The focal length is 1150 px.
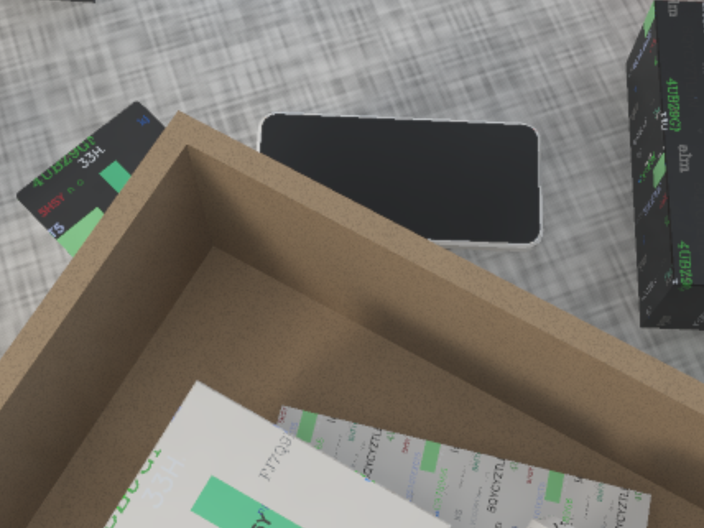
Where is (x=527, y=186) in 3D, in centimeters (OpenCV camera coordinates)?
(9.5, -4.2, 62.5)

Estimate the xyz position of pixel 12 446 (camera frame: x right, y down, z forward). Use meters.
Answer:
(-0.144, 0.077, 0.493)

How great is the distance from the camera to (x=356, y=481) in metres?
0.466

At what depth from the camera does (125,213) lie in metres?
0.494

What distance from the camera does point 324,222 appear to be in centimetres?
50.2

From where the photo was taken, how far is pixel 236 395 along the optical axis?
58.6cm

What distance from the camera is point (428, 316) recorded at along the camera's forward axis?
1.755ft

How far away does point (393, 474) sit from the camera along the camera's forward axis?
54.3 centimetres

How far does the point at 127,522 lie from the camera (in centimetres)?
46.0

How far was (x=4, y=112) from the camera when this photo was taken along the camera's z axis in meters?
0.647

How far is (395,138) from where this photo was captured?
2.082 feet

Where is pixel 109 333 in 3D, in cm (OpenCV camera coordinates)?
(-11.2, 3.2, 53.4)
